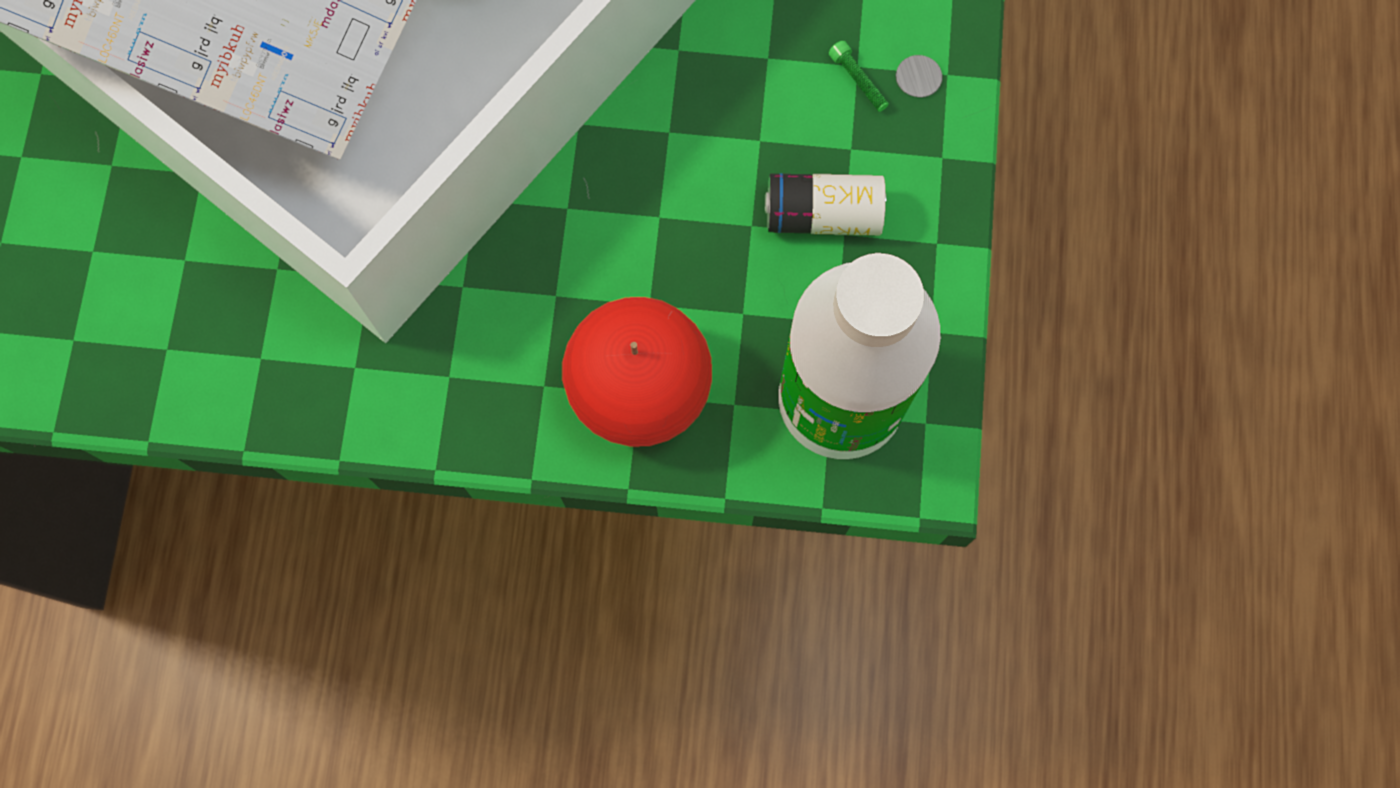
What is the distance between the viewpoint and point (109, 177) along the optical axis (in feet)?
2.190

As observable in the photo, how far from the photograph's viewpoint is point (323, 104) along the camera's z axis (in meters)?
0.602

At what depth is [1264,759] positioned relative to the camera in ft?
4.458

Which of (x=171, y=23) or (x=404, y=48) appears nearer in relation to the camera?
(x=171, y=23)

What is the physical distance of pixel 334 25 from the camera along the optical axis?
58.6 centimetres

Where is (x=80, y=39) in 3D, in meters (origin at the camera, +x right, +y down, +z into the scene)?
(-0.237, -0.136, 0.565)

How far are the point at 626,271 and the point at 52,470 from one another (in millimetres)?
804

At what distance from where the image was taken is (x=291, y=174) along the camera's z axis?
0.665 m

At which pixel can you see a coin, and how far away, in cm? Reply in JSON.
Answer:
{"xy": [918, 76], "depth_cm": 67.9}

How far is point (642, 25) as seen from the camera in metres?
0.656

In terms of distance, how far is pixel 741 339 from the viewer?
648 mm

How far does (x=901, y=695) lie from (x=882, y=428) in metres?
0.835

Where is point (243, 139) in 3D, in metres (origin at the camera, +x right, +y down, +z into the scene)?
(-0.207, -0.115, 0.669)

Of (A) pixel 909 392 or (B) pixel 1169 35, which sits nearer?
(A) pixel 909 392

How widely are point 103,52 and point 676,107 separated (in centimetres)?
24.4

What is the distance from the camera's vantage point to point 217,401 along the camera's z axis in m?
0.641

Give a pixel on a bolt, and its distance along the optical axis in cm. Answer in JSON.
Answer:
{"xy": [857, 74], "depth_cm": 67.4}

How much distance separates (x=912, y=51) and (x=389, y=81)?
9.51 inches

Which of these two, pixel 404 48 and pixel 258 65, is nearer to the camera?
pixel 258 65
